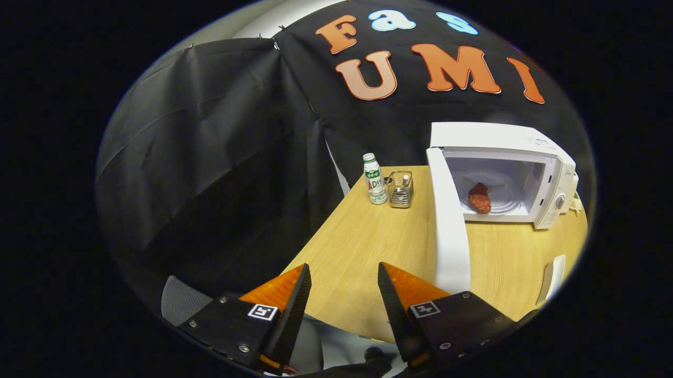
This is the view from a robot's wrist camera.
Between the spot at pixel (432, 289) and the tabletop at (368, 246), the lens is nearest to the spot at pixel (432, 289).
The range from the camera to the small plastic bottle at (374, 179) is 55 cm.
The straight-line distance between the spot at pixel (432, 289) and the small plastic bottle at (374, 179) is 48 cm.
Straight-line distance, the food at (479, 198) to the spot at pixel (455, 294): 38 cm.
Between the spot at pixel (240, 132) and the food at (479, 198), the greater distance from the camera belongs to the spot at pixel (240, 132).
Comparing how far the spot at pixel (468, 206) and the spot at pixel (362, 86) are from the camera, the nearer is the spot at pixel (468, 206).
